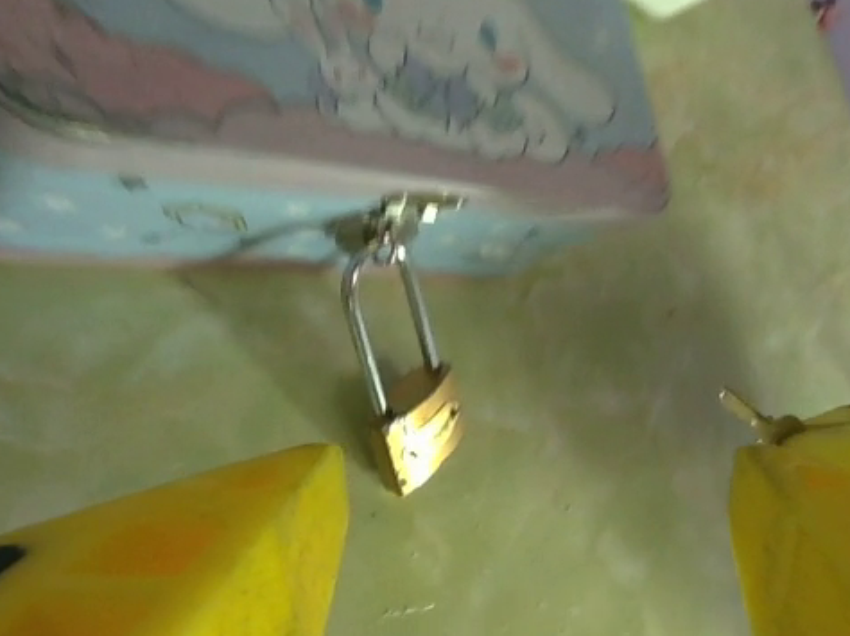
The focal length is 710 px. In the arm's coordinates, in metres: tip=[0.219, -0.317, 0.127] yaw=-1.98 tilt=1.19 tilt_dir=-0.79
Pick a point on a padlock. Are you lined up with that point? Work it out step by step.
Padlock: at (415, 432)
Spot straight below the gripper: (211, 512)
Gap right in the picture ≈ 0.042 m
Gap up in the picture ≈ 0.023 m
Picture right, in the arm's axes = (cos(yaw), sin(yaw)) = (cos(-1.98), sin(-1.98)) = (-0.398, -0.917)
Picture up, in the arm's axes = (-sin(yaw), cos(yaw)) = (0.917, -0.398)
Move = gap right × picture right + gap up × picture up = 0.042 × (-0.398, -0.917) + 0.023 × (0.917, -0.398) = (0.004, -0.048) m
Goal = tip + move = (0.219, -0.317) + (0.004, -0.048) = (0.223, -0.365) m
Distance to move = √(0.004² + (-0.048)²) = 0.048 m
Lined up (within 0.02 m)? 0.048 ≥ 0.02, so no
